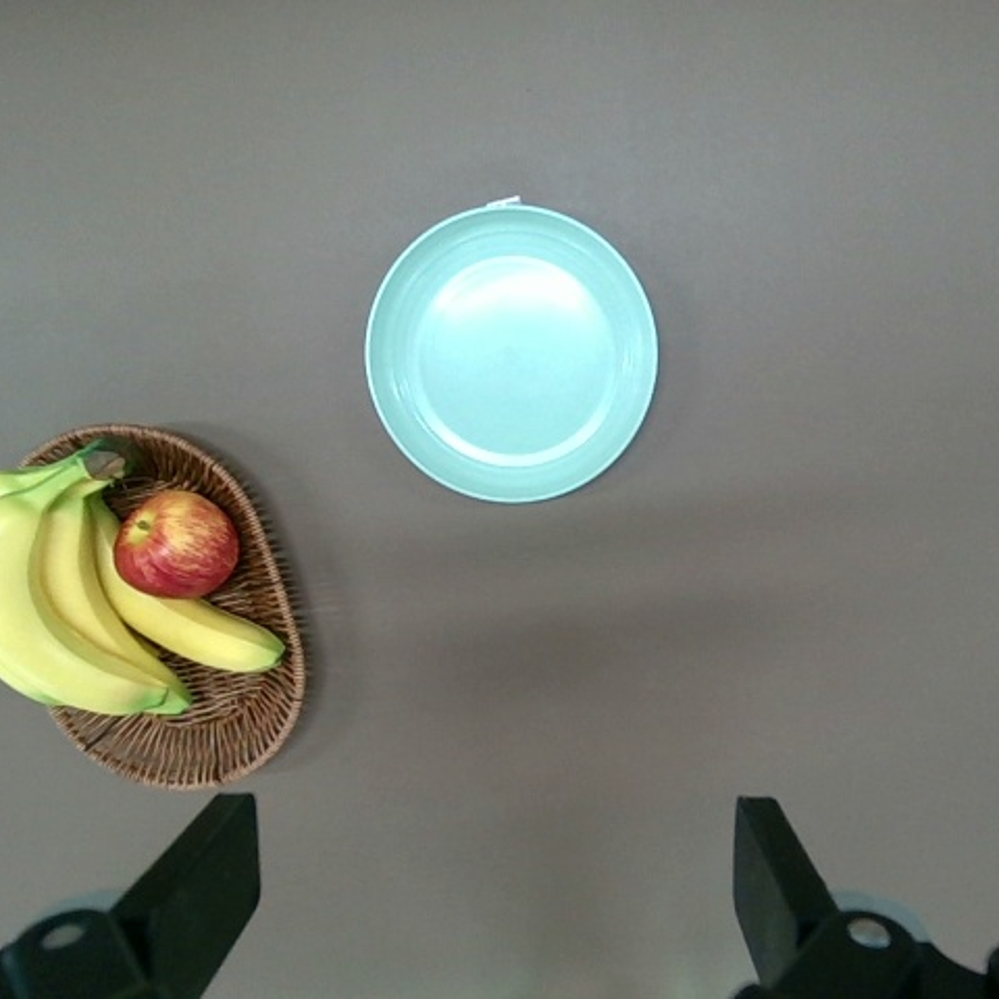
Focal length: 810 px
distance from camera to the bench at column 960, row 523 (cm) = 57.7
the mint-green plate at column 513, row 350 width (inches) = 7.9
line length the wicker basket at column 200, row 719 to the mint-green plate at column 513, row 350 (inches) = 14.7
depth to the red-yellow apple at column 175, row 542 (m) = 0.533
